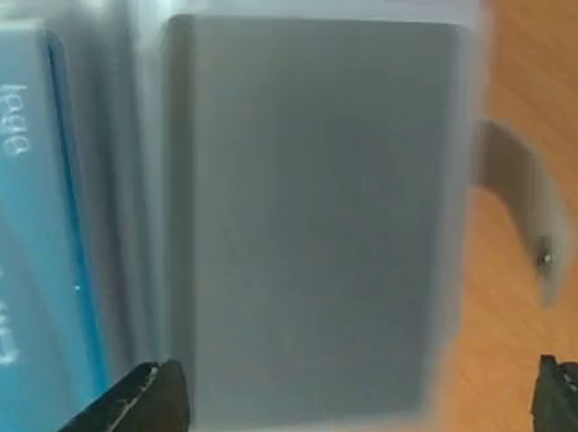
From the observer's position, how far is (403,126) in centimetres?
13.2

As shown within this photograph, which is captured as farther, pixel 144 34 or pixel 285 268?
pixel 285 268

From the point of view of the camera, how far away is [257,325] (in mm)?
146

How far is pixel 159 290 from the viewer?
14.3cm

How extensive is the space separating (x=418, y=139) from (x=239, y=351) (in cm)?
5.5

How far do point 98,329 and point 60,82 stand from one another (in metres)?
0.05

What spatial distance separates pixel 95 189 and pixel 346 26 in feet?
0.17

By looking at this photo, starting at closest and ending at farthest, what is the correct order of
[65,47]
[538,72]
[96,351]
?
[65,47] → [96,351] → [538,72]

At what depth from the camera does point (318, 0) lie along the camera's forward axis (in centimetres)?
12.2

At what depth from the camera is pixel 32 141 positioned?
0.395 ft

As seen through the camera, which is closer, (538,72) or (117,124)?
(117,124)

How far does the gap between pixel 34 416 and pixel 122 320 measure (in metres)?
0.03

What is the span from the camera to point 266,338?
5.79 inches

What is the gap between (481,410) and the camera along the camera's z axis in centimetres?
46.8

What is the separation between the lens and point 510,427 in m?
0.46

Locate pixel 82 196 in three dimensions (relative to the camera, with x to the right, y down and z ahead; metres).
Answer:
(-0.035, -0.004, 0.128)

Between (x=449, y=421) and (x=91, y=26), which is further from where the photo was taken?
(x=449, y=421)

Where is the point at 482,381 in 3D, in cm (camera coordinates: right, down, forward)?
(12.6, 10.7, 47.5)

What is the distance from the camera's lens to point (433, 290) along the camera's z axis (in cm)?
14.5

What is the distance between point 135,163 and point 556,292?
421mm

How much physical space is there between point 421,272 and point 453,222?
0.01 meters

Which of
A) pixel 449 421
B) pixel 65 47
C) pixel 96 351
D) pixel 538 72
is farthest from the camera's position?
pixel 538 72

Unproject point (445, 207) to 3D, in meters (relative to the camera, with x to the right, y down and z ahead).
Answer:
(0.030, -0.002, 0.138)
